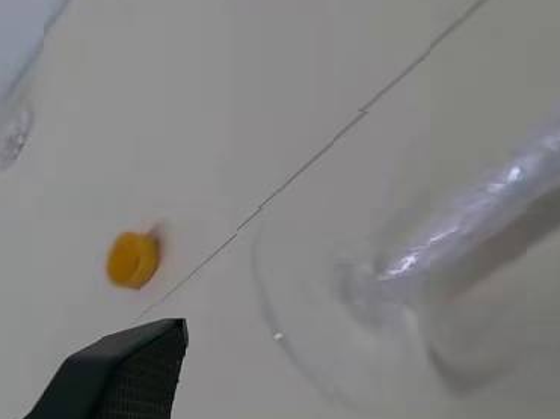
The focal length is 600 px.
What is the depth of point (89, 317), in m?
0.356
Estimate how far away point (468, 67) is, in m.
0.202
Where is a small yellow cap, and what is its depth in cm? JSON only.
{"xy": [133, 256], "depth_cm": 31.9}
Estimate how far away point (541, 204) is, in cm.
16.6
